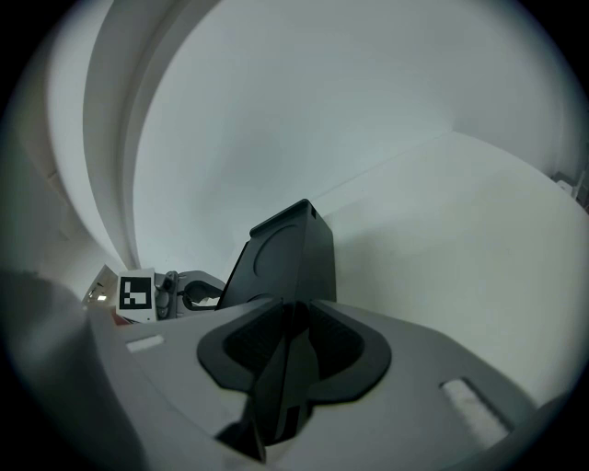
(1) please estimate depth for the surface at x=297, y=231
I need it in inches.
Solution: approx. 6.3 inches
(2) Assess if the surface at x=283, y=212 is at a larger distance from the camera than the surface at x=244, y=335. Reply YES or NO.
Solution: YES
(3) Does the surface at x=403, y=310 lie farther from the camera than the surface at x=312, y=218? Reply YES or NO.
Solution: NO
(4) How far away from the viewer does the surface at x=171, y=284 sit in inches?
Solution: approx. 7.7 inches
